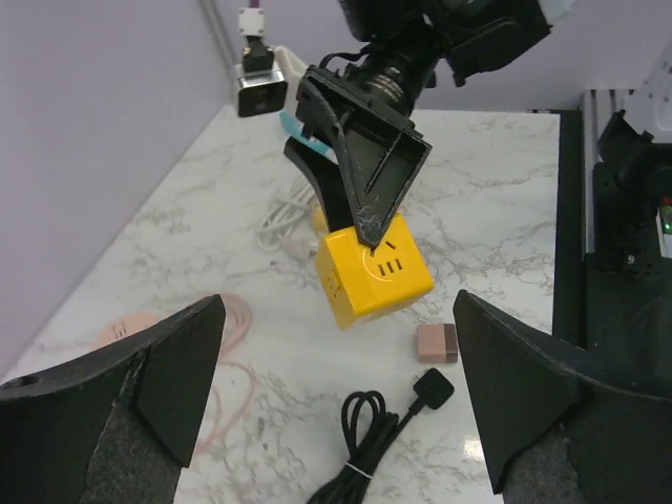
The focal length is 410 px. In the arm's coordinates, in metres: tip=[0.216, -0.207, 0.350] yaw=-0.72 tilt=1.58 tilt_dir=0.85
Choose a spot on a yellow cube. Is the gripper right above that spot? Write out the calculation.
Yellow cube: at (368, 284)
Where the gripper would land: (418, 488)
Error right in the image ≈ -0.004 m
Error up in the image ≈ 0.082 m
Image right, in the arm's axes = (cos(yaw), sin(yaw)) = (cos(-0.72), sin(-0.72)) = (0.752, -0.659)
Image up, in the arm's axes = (-sin(yaw), cos(yaw)) = (0.659, 0.752)
Move = error right × image right + error up × image up = -0.004 × (0.752, -0.659) + 0.082 × (0.659, 0.752) = (0.051, 0.064) m
Goal = tip + move = (0.216, -0.207) + (0.051, 0.064) = (0.267, -0.143) m
Distance to move = √(0.051² + 0.064²) = 0.082 m
Lined up (within 0.02 m)? 0.082 ≥ 0.02, so no
